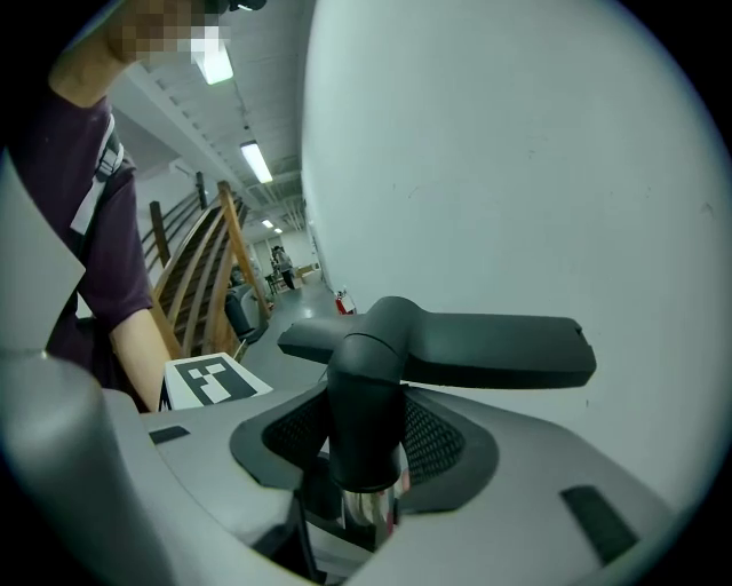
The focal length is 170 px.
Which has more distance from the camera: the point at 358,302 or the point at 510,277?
The point at 358,302.
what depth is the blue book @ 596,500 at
I don't see any blue book in this image.
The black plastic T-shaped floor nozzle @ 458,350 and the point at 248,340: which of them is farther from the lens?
The point at 248,340.
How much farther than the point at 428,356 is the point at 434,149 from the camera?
About 139 mm.
